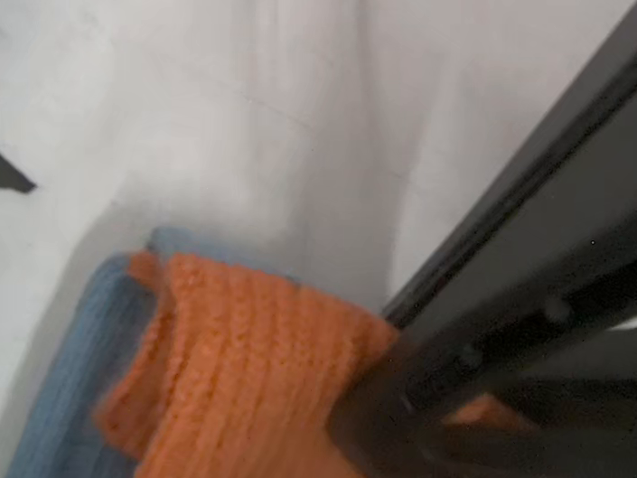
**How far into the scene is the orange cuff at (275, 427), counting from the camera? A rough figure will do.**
Roughly 0.09 metres

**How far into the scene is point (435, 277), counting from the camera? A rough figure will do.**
Roughly 0.09 metres

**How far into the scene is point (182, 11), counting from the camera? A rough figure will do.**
Roughly 0.11 metres

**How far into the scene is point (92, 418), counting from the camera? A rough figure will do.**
Roughly 0.10 metres

